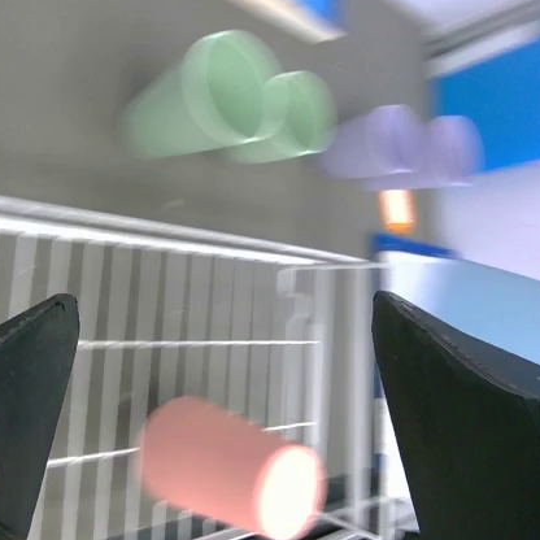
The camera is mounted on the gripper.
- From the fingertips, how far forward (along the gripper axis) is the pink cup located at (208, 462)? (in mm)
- 27 mm more.
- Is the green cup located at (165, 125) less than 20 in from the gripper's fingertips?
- Yes
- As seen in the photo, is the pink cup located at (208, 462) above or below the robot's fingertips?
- The pink cup located at (208, 462) appears below the robot's fingertips in the photo.
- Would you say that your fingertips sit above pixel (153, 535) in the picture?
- Yes.
